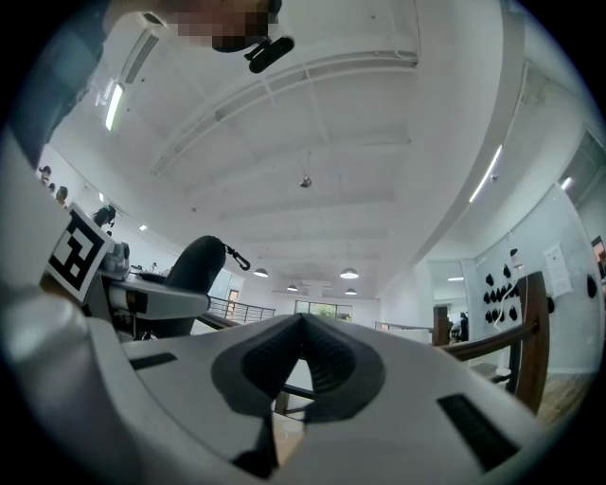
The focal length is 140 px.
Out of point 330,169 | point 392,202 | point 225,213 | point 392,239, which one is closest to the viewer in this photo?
point 330,169

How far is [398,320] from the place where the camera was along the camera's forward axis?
341.8 centimetres

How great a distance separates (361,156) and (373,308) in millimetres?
6228

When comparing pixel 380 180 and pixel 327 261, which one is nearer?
pixel 380 180

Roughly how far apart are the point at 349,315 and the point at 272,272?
14.790ft

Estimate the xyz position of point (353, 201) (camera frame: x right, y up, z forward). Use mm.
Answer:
(1179, 1037, 3314)

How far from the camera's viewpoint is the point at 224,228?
5279 millimetres

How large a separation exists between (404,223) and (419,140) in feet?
5.28

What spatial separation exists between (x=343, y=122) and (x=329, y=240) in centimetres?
345.7

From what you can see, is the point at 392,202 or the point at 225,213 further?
the point at 225,213

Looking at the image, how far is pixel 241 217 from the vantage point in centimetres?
447.6

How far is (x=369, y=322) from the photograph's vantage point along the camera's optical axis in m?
5.66

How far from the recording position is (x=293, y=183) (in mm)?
3116

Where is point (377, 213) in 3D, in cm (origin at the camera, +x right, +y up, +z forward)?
(190.4, 79.3, 350.0)

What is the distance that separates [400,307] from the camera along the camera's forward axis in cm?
340.6

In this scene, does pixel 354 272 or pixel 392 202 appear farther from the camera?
pixel 354 272

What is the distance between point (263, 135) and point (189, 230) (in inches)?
189.99

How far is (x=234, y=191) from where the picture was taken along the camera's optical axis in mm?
3520

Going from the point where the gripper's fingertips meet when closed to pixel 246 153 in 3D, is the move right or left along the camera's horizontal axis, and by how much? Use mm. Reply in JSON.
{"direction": "left", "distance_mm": 1208}

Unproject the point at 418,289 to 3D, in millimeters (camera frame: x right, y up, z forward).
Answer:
(2398, -974, 2462)

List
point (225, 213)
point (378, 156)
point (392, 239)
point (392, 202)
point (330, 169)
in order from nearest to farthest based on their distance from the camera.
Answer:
point (378, 156)
point (330, 169)
point (392, 202)
point (392, 239)
point (225, 213)

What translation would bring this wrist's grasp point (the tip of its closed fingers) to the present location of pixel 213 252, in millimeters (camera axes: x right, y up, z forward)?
(-112, 41, 58)

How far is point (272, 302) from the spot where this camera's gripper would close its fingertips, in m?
7.70

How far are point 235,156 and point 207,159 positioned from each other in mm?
755

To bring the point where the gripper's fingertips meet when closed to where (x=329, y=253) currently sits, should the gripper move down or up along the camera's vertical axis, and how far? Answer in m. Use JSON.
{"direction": "down", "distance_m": 0.340}

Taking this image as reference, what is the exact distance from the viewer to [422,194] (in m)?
1.67

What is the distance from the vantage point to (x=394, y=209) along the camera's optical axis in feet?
10.53
